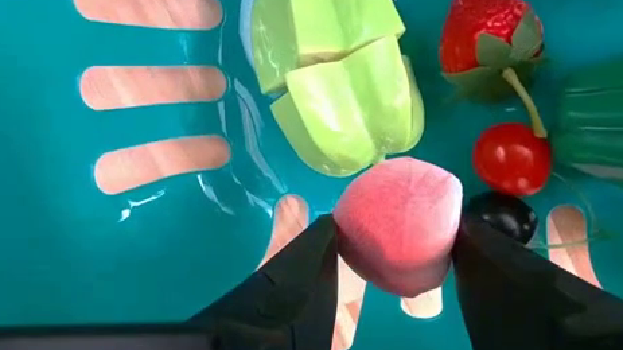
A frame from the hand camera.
Input: Work out how far the tupperware at (2,185) is from the spot at pixel (213,28). Report lengths in centimetres. Answer in a sentence.
Output: Taking depth into account, the tupperware at (2,185) and the spot at pixel (213,28) are 8.7 cm apart.
Input: What's the range from the camera to the tupperware at (2,185), in centimetres? Answer in a sentence.
Output: Along the camera's viewing axis, the tupperware at (2,185) is 11.3 cm out.
Input: Tell me which of the spot at pixel (560,85) and the spot at pixel (213,28) is more distant from the lens. Answer in a sentence.
Output: Between the spot at pixel (560,85) and the spot at pixel (213,28), the object deeper in the scene is the spot at pixel (213,28).
Input: How far is the spot at pixel (163,35) from me, looking through this camera, in centimetres? Answer in a sentence.
Output: The z-distance from the camera to the spot at pixel (163,35) is 15.9 cm.
